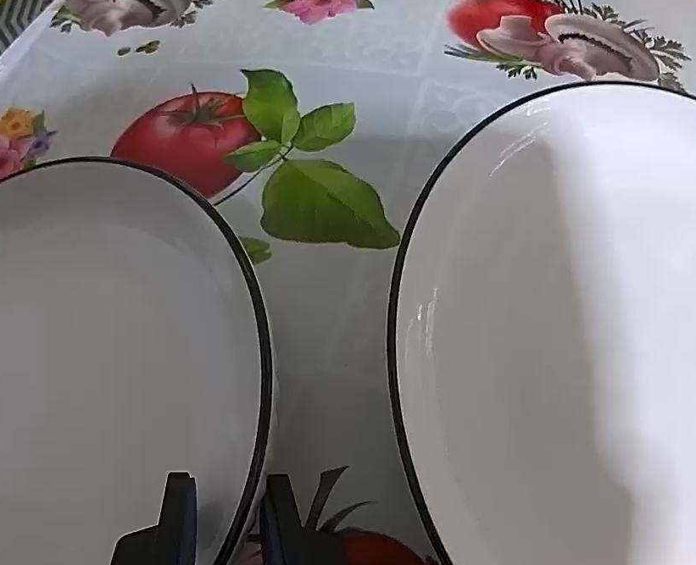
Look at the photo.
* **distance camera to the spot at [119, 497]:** 12.7 cm.
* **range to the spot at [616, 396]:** 12.9 cm.
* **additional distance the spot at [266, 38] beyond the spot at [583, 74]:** 3.6 cm.
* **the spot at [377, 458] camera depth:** 13.0 cm.
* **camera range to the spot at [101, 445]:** 13.5 cm.
